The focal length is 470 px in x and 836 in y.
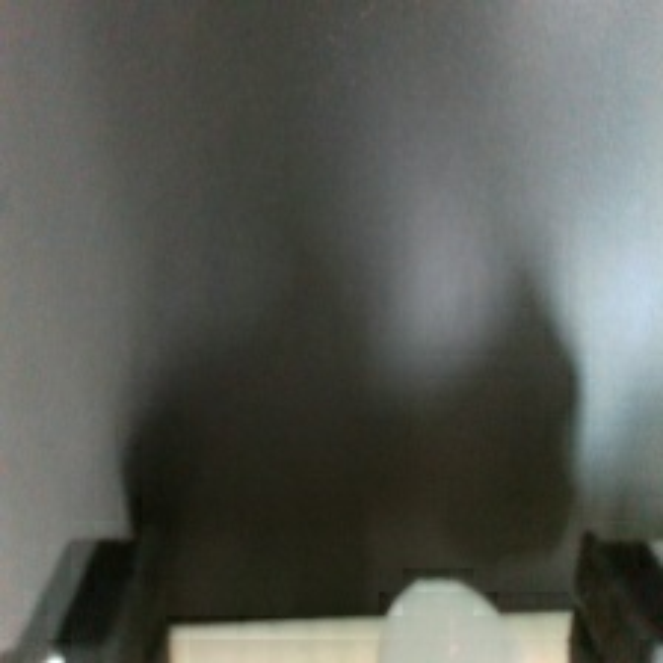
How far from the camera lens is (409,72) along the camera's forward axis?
6.8 centimetres

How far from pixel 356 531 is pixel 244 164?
0.045 meters

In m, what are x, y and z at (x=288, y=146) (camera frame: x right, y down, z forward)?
(-0.007, -0.015, 0.070)

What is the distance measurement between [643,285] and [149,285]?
8.2 cm

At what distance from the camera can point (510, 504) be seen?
9.1 cm

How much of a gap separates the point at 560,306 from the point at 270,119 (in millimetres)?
52

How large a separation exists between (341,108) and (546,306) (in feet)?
0.132

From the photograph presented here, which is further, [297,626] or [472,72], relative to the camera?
[297,626]

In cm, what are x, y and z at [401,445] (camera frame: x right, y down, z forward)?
(1.2, 1.2, 8.6)

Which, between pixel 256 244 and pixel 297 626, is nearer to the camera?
pixel 256 244

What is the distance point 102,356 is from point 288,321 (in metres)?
0.030

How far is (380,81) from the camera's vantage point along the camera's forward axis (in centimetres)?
6.8

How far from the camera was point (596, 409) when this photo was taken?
8.7cm

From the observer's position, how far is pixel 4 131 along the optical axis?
2.60 inches

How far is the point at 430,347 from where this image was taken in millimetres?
81

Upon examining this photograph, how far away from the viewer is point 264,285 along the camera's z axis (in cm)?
7.5

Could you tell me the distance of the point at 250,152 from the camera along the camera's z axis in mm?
69

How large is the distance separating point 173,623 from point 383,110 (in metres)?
0.068

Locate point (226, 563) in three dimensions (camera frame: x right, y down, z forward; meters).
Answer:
(-0.021, 0.026, 0.090)

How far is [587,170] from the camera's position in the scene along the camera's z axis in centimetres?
7.4

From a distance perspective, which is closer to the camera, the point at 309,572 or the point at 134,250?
the point at 134,250
